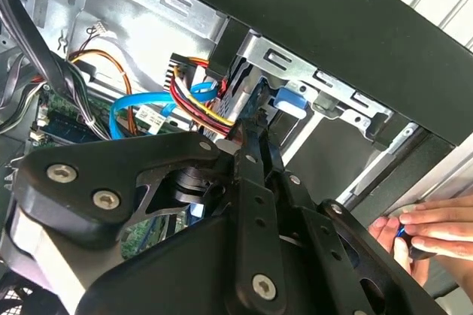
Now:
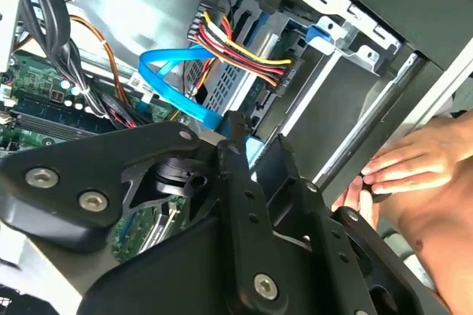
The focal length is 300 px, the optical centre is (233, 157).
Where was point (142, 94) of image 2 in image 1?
[149, 125]
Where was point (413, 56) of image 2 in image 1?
[411, 125]
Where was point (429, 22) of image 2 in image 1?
[425, 91]
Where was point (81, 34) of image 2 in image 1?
[106, 64]
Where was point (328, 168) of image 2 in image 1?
hidden
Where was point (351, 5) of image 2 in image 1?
[318, 71]
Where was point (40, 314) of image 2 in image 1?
[51, 309]
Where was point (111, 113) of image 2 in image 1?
hidden
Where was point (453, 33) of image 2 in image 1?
[463, 105]
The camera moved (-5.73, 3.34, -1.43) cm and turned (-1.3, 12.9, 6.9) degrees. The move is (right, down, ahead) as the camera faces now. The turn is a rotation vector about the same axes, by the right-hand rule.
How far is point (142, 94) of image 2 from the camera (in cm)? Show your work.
Same point in image 1: (149, 125)
Lens distortion: small
Without the rotation = (149, 125) rotated by (1.3, -12.9, -6.9) degrees = (65, 130)
Disparity in x = 65 - 142 = -77 px
Pixels from centre = 65 - 233 = -168 px
Depth = (focal length * move right - pixels from centre * move ahead) / disparity = (300 * (-5.73) - (-168) * (-1.43)) / (-77) = (-1719 - 240.24) / (-77) = -1959.24 / (-77) = 25.4 cm
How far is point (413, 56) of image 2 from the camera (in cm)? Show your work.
Same point in image 1: (411, 125)
Lens distortion: small
Without the rotation = (411, 125) rotated by (1.3, -12.9, -6.9) degrees = (325, 106)
Disparity in x = 325 - 413 = -88 px
Pixels from centre = 325 - 233 = 92 px
Depth = (focal length * move right - pixels from centre * move ahead) / disparity = (300 * (-5.73) - 92 * (-1.43)) / (-88) = (-1719 - (-131.56)) / (-88) = -1587.44 / (-88) = 18.0 cm
